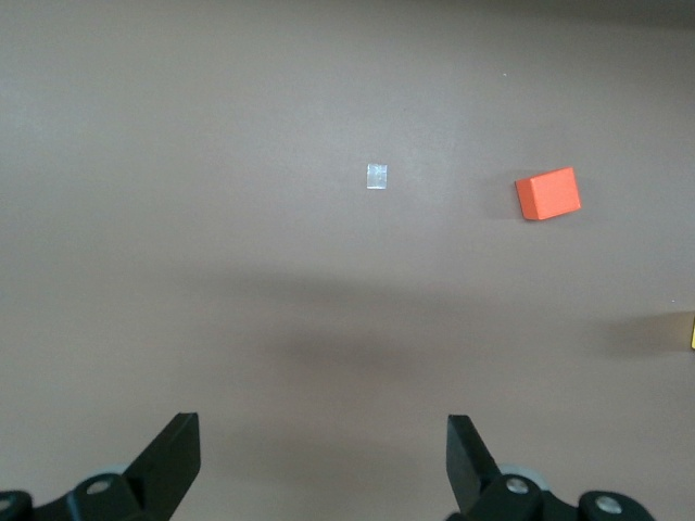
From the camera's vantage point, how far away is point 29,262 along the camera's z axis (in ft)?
1.82

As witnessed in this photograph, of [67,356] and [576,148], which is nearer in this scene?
[576,148]

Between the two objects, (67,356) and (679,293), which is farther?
(67,356)

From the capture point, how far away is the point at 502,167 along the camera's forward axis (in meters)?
0.52

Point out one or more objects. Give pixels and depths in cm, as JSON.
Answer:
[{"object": "orange cube", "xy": [548, 194], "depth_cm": 47.6}, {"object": "table", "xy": [326, 228], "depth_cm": 53.7}]

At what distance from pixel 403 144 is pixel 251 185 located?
197mm

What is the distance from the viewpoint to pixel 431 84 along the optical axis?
51.0 centimetres

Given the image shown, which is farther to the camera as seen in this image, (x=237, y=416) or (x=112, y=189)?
(x=237, y=416)

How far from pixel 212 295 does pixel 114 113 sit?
260 mm

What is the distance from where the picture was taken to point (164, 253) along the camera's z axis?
0.55 m

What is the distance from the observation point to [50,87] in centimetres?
52.4

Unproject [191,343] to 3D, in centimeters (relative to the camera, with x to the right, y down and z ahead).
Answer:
(-21.3, 10.5, 56.3)

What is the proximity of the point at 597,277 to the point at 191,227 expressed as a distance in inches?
20.66

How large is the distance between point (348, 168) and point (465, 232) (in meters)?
0.17

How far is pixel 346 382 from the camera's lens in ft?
1.85

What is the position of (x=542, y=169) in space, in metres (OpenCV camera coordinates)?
(0.237, -0.118, 0.519)

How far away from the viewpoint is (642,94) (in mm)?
505

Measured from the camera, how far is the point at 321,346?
557 millimetres
